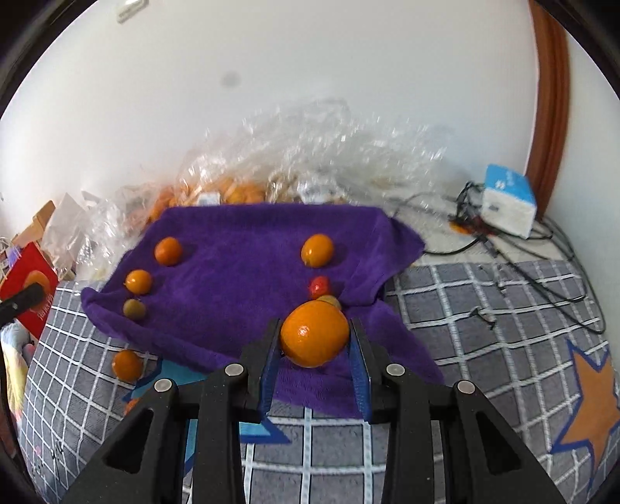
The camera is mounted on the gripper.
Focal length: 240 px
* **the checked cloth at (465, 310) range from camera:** 19 centimeters
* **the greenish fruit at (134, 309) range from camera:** 21 centimeters
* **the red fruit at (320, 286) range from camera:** 21 centimeters
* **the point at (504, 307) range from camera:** 19 centimeters
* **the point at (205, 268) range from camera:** 27 centimeters
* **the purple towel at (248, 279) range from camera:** 25 centimeters
